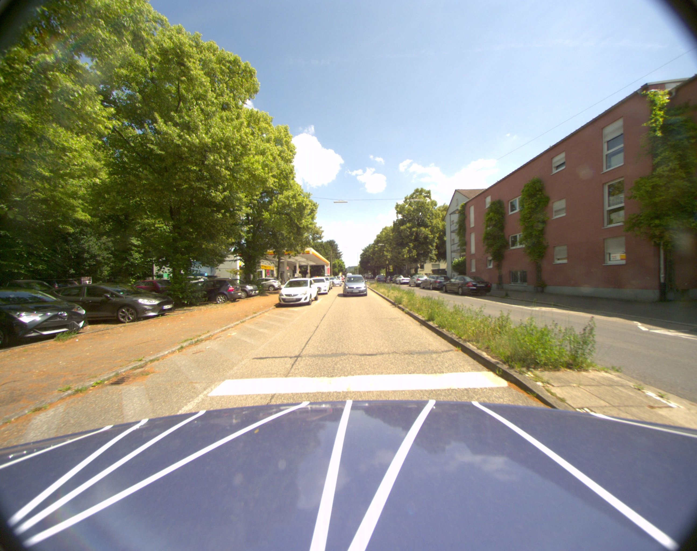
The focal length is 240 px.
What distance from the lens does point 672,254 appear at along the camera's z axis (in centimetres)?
1020

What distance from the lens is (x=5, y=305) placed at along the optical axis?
6.78 metres

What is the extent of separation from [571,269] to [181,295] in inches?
828

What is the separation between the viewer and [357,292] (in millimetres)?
17614

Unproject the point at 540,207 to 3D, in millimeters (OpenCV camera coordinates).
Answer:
(12483, -4604, 15990)

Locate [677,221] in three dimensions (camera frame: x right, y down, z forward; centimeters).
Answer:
(1291, -222, 964)

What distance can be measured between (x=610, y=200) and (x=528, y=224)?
4.93 m

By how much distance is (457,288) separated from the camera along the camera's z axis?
17.9m

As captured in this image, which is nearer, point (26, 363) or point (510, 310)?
point (26, 363)

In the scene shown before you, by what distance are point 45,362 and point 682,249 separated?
20112mm

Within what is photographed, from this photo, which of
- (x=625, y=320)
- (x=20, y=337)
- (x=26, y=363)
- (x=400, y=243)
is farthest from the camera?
(x=400, y=243)

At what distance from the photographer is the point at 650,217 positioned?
9856 millimetres

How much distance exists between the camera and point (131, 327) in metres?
8.46

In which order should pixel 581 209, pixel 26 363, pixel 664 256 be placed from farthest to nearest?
1. pixel 581 209
2. pixel 664 256
3. pixel 26 363

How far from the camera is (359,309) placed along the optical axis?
11.7 meters

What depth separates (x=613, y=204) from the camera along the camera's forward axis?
12.0 meters

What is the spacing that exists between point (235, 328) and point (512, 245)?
67.7ft

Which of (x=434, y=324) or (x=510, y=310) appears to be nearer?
(x=434, y=324)

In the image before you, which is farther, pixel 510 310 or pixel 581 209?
pixel 581 209

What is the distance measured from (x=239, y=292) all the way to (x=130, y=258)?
15.4 metres

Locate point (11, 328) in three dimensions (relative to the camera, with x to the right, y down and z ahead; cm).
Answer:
(-767, 113, 554)

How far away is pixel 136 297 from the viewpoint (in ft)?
30.6

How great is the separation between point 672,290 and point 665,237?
7.31ft
